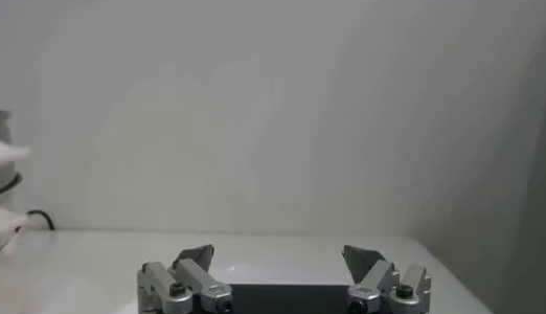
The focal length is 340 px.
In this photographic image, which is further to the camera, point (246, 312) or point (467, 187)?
point (467, 187)

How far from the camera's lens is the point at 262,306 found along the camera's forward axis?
14.7 cm

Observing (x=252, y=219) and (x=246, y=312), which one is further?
(x=252, y=219)

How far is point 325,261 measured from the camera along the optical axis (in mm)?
502

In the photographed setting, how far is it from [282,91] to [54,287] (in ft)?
1.387

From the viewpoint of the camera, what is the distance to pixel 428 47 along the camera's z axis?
21.56 inches

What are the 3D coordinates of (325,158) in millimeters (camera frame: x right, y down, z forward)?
(88, 3, 577)

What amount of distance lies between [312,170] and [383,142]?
12.5cm

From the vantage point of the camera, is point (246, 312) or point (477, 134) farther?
point (477, 134)

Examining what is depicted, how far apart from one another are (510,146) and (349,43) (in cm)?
31.7

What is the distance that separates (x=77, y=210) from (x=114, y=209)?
67 mm

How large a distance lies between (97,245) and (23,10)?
0.396 m

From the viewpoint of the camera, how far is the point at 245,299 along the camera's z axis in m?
0.152

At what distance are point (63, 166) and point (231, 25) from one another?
375mm

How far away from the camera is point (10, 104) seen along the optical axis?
567mm

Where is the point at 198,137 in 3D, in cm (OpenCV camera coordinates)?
(-12.5, -3.2, 57.2)

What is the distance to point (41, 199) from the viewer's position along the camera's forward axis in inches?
23.26

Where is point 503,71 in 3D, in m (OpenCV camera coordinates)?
(0.365, -0.134, 0.554)

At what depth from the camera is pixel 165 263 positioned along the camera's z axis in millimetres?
487

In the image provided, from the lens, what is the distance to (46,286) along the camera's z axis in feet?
1.375

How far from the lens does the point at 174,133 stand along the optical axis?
57.2 cm
